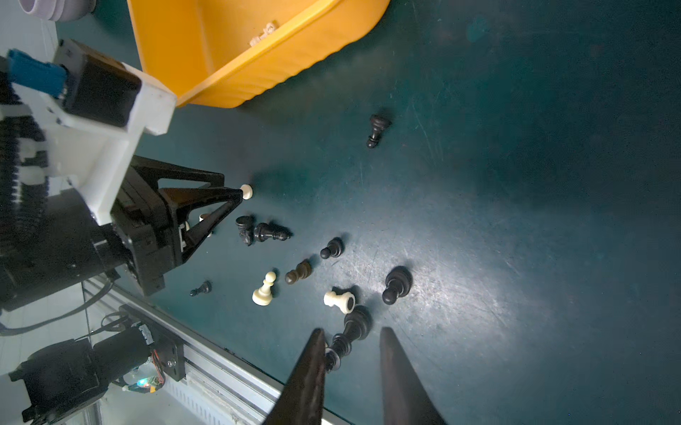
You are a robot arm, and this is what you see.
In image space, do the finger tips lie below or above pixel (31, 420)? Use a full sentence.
In the picture, the finger tips are above pixel (31, 420).
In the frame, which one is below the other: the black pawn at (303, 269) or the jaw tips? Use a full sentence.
In the frame, the jaw tips are below the black pawn at (303, 269).
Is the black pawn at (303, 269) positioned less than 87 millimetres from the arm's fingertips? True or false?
false
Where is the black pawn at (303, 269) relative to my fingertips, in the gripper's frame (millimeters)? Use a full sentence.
The gripper should go 43 millimetres to the left, 72 millimetres down and 129 millimetres forward.
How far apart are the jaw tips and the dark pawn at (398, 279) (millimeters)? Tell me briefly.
It measures 109 millimetres.
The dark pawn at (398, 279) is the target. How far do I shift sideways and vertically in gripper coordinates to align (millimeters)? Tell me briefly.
Go 43 millimetres to the right and 48 millimetres down.
